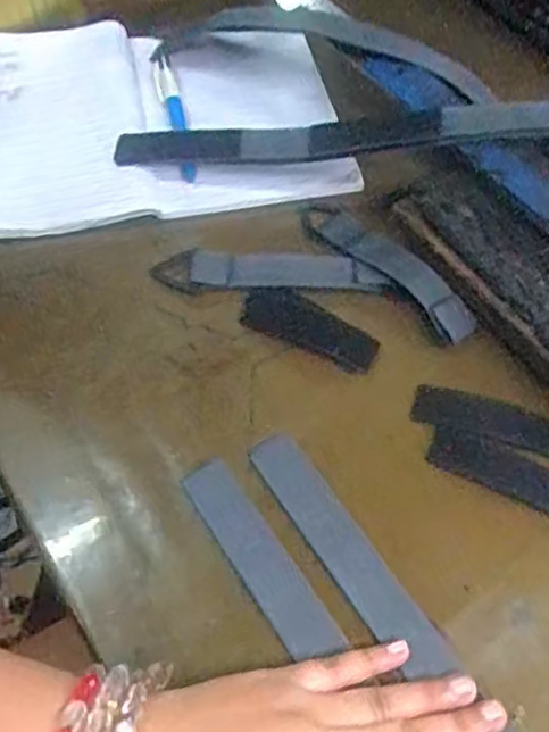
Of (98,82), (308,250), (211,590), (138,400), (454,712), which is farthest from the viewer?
(98,82)

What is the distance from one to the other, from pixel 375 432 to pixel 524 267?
0.135 m

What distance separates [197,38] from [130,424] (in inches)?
13.40

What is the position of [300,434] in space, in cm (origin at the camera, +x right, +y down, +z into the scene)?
(1.5, 3.9, 41.1)

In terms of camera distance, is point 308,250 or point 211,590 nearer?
point 211,590

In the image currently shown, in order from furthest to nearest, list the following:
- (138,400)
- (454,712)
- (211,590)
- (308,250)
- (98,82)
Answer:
(98,82) → (308,250) → (138,400) → (211,590) → (454,712)

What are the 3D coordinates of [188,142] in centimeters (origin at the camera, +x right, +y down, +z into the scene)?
(-6.1, -15.9, 51.4)

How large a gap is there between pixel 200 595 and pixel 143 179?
0.292 meters

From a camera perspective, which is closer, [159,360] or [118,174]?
[159,360]

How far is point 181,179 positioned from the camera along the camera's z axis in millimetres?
514

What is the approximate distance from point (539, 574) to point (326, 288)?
0.217m

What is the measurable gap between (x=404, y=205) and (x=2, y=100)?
0.327 meters

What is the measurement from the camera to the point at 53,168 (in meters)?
0.524

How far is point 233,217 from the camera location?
0.504m

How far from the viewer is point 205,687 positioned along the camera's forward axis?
31.4 cm

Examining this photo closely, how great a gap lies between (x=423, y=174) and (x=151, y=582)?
29.8 cm

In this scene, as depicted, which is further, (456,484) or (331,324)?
(331,324)

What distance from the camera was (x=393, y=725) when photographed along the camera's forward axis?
0.308m

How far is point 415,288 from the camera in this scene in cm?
44.7

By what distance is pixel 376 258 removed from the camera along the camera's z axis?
1.523ft

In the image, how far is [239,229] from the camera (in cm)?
49.6

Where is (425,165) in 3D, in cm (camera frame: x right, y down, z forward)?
(9.9, -13.1, 45.9)

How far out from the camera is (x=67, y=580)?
0.379 m
